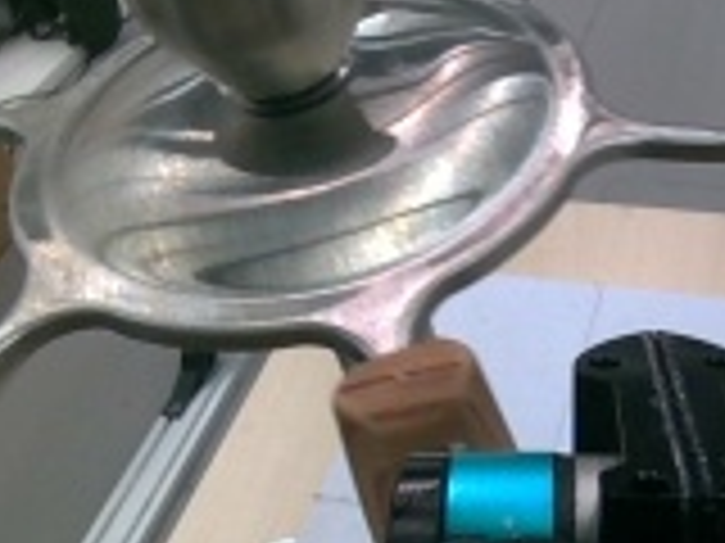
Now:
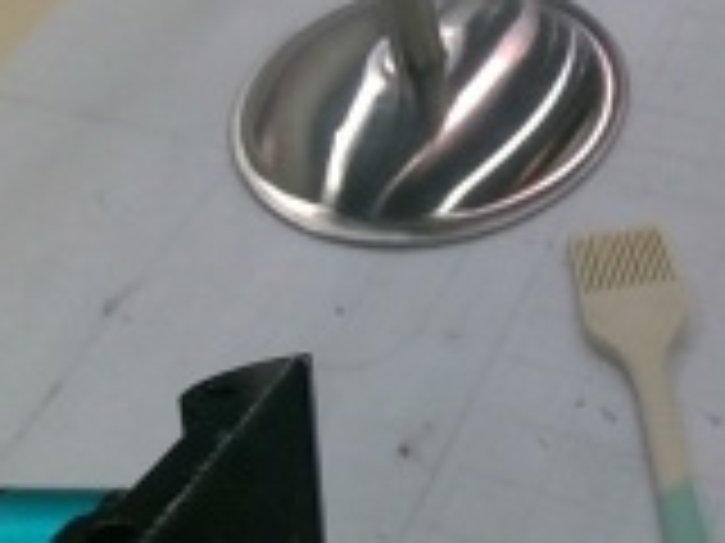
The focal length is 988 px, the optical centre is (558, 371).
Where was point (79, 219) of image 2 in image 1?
out of view
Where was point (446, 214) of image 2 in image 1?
out of view
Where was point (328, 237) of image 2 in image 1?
out of view
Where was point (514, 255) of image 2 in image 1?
out of view
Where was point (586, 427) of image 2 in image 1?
out of view
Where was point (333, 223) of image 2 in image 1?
out of view
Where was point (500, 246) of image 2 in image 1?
out of view
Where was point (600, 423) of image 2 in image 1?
out of view
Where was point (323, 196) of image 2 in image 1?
out of view
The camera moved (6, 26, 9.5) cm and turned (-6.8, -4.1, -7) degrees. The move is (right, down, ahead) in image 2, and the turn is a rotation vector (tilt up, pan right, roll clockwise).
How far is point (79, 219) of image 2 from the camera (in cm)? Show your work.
Match in image 1: out of view, so can't triangulate
Depth ≈ 34.7 cm
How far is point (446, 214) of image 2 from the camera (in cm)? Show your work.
Match in image 1: out of view, so can't triangulate
Depth ≈ 32.8 cm
